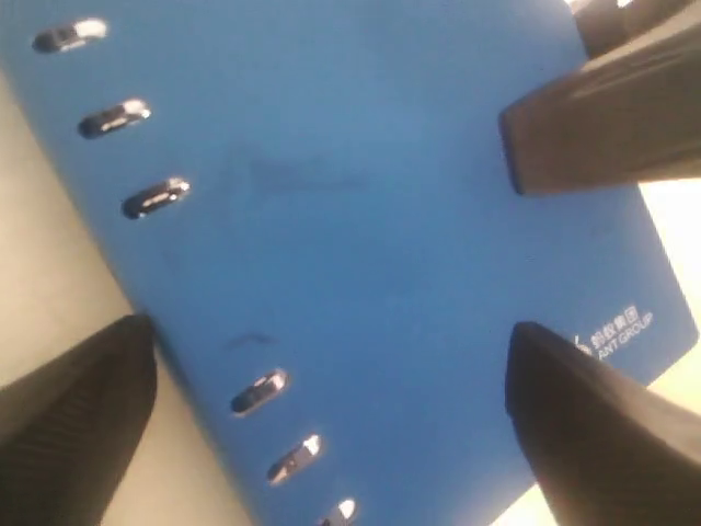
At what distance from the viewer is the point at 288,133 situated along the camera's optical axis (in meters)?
0.134

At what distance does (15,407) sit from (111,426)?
0.025m

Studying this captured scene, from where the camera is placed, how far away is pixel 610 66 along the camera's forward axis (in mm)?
144

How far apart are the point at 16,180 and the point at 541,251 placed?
0.492ft

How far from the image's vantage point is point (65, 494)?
8.3 centimetres

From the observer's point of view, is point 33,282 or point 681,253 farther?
point 681,253

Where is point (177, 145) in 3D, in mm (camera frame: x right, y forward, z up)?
(-38, 120, 21)

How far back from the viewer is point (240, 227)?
12.5 centimetres

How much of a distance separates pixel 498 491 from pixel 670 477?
0.096 meters

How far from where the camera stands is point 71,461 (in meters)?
0.085

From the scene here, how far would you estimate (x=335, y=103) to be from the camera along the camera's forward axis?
142 mm

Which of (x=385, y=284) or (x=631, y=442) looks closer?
(x=631, y=442)

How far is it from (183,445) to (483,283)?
9.5 cm

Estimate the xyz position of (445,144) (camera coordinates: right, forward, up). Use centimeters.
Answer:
(2.9, 16.0, 2.8)

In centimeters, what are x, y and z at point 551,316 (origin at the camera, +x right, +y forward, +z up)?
(6.6, 17.5, -2.5)

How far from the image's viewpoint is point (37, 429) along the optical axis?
0.244ft

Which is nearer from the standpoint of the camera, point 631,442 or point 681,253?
point 631,442

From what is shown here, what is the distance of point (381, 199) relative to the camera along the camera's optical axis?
0.480 feet

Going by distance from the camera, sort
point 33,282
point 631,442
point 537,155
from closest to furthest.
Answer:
point 631,442 → point 33,282 → point 537,155

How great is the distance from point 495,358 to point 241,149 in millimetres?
96

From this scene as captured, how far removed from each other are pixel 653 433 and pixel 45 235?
0.132 m

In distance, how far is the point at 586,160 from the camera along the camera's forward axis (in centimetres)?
15.3

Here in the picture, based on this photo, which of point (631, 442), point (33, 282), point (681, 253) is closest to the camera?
point (631, 442)
